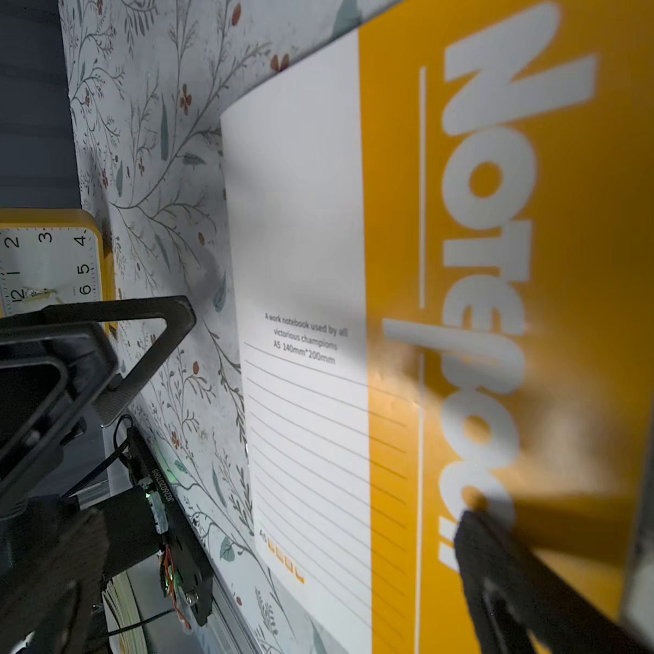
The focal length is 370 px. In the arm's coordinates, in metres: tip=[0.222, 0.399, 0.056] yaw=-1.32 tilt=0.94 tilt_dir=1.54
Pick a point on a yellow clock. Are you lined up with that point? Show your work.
Yellow clock: pixel (42, 260)
Going straight down, the gripper lands at: (394, 464)
Gap right in the image: about -0.358 m
Gap up in the image: about 0.041 m
Image right, in the arm's axes = (cos(yaw), sin(yaw)) = (cos(-1.32), sin(-1.32)) = (0.248, -0.969)
Image up, in the arm's axes = (-sin(yaw), cos(yaw)) = (0.969, 0.248)
Move = gap right * image right + gap up * image up = -0.358 * (0.248, -0.969) + 0.041 * (0.969, 0.248) = (-0.049, 0.357) m
Goal = tip + move = (0.222, 0.399) + (-0.049, 0.357) = (0.173, 0.756) m
Length of the move = sqrt((-0.049)^2 + 0.357^2) = 0.360 m
Lined up (within 0.02 m)? 0.360 >= 0.02, so no
